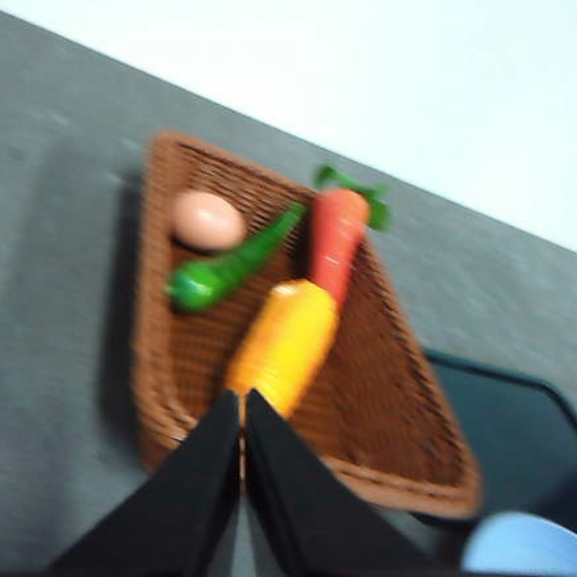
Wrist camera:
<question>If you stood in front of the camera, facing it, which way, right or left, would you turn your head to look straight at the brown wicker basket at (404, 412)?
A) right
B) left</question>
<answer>B</answer>
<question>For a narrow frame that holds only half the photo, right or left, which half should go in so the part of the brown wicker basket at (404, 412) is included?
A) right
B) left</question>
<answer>A</answer>
